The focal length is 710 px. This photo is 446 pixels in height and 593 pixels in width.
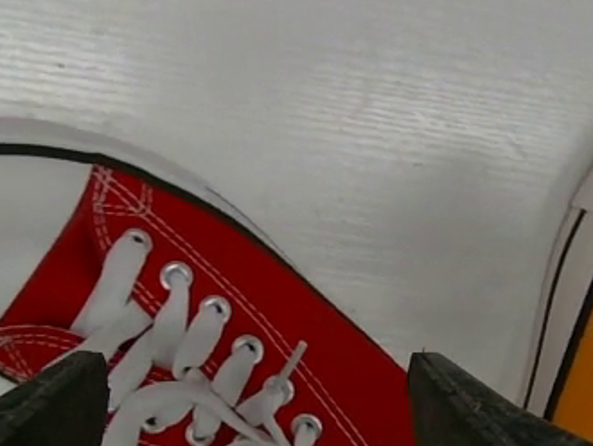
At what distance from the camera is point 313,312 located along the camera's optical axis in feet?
0.765

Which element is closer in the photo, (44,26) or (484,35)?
(44,26)

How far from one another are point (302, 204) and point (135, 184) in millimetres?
72

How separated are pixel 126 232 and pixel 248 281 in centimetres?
4.1

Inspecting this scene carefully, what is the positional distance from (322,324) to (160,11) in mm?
122

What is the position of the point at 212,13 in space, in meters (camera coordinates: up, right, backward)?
(0.074, -0.030, -0.256)

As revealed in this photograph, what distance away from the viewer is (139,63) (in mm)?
251

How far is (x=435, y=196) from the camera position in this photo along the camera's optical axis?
0.922 feet

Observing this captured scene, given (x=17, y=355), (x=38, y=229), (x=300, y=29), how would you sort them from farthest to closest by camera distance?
(x=300, y=29)
(x=38, y=229)
(x=17, y=355)

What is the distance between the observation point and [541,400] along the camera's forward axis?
10.92 inches

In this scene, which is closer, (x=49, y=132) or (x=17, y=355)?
(x=17, y=355)

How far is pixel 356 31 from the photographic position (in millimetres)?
268

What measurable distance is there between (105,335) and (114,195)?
43 mm

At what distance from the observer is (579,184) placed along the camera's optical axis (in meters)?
0.294

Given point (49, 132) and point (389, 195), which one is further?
point (389, 195)

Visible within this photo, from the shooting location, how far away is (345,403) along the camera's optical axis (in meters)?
0.218

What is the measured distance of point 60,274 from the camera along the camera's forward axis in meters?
0.208

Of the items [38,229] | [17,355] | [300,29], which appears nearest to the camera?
[17,355]

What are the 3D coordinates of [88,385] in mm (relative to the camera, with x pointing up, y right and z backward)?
(-33, -43, -142)

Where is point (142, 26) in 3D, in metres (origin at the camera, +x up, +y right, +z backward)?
(0.068, -0.054, -0.251)

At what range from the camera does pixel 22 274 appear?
23.6cm

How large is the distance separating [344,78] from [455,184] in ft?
0.200
